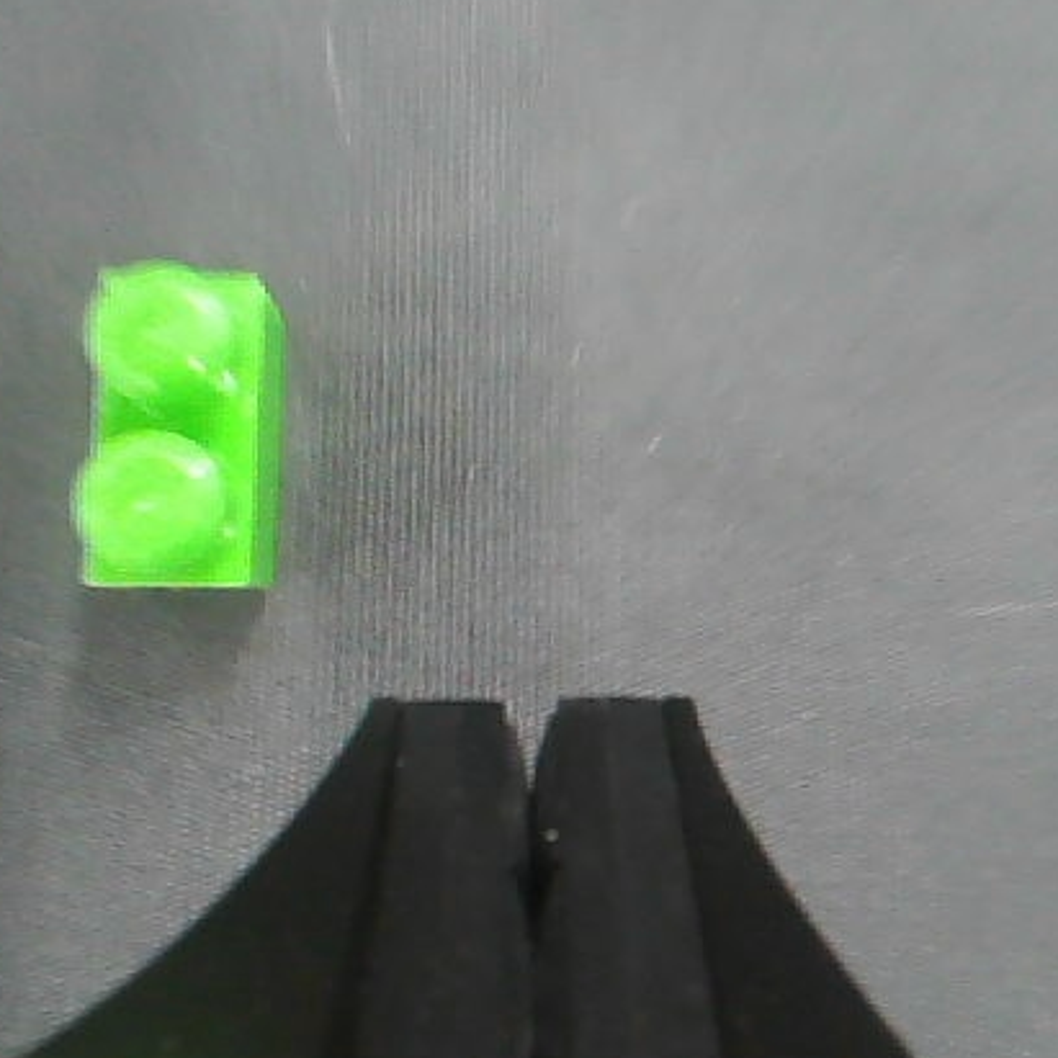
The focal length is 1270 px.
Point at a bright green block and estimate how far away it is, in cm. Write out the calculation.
Pixel: (186, 348)
Opposite edges: (172, 584), (189, 268)
Apparent size = sqrt((189 - 172)**2 + (584 - 268)**2) = 316 px
Actual size ~ 6.1 cm
Distance from the camera = focal length * actual size / apparent size = 1270 * 6.1 / 316 = 24.5 cm
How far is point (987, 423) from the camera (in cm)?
29.2
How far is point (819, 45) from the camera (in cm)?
30.4
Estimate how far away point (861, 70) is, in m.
0.303
